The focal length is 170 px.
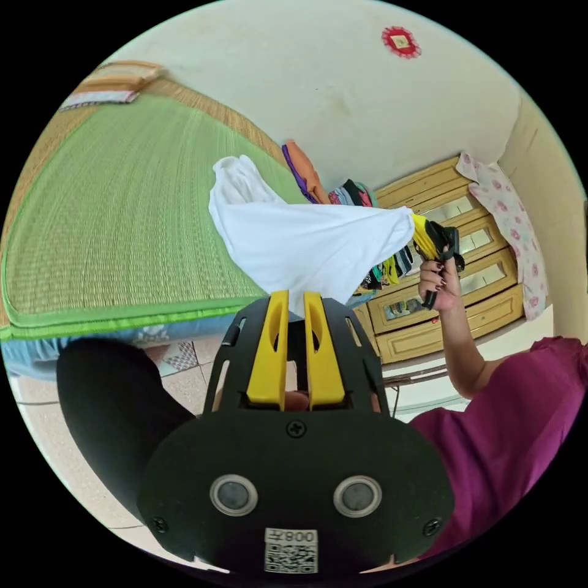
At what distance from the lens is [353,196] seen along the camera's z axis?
1425 mm

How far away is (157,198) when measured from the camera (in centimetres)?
22.5

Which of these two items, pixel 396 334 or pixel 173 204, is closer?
pixel 173 204

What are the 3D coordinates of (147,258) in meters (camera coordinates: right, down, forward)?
(-0.230, -0.063, 0.203)

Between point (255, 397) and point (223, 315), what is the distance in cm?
27.8

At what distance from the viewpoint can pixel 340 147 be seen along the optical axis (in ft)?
3.524

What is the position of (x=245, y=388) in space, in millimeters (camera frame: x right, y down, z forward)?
(-20, 36, 63)

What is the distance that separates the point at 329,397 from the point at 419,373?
157.5 centimetres

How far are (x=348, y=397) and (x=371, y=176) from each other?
218.4 centimetres

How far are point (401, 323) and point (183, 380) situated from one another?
2.145 meters

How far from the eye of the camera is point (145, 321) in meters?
0.187

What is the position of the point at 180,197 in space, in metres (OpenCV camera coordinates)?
(-0.237, -0.209, 0.269)

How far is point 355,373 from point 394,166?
2263 millimetres

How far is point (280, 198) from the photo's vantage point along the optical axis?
0.612 meters

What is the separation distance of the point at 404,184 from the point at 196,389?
108.43 inches

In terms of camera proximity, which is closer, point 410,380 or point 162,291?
point 162,291

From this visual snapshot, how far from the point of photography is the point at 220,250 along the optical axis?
0.325 meters

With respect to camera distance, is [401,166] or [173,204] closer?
[173,204]

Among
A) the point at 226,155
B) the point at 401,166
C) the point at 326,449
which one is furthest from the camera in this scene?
the point at 401,166

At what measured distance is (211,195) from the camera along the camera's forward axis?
340 mm

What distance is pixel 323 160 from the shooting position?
120.1 cm

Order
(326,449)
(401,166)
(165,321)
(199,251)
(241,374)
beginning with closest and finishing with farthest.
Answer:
(326,449) → (241,374) → (165,321) → (199,251) → (401,166)

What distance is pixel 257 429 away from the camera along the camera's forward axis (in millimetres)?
46
